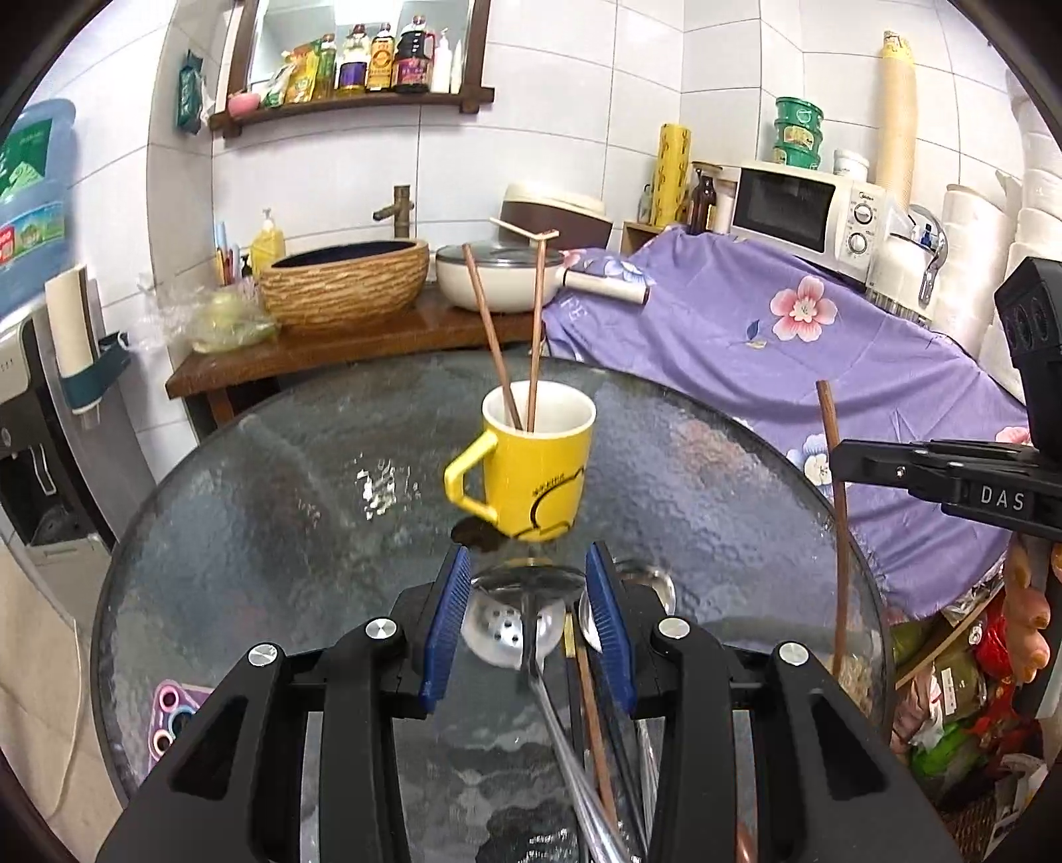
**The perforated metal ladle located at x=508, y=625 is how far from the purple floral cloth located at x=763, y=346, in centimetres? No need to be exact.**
It comes to 79 cm.

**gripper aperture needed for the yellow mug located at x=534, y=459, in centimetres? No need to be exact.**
That'd be about 9 cm.

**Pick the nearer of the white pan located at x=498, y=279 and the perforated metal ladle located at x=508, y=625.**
The perforated metal ladle is nearer.

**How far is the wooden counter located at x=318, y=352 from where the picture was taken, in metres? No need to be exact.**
0.66 m or so.

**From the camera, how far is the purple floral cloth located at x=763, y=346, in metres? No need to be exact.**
Maybe 0.75 m.

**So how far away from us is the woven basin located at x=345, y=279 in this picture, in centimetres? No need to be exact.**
Around 63 cm.

